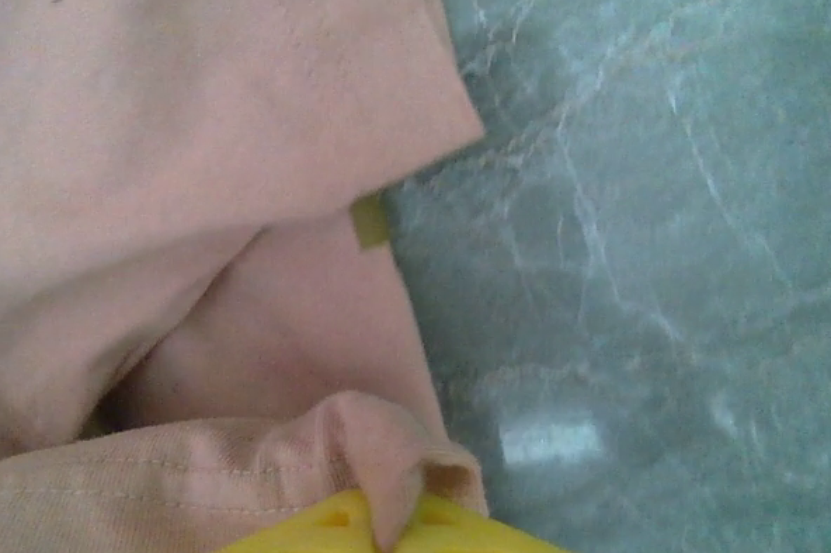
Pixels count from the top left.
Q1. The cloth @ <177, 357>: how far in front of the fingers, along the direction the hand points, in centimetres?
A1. 4.8 cm forward.

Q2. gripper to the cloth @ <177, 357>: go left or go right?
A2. The cloth @ <177, 357>? left.

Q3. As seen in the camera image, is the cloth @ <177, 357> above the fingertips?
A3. Yes.

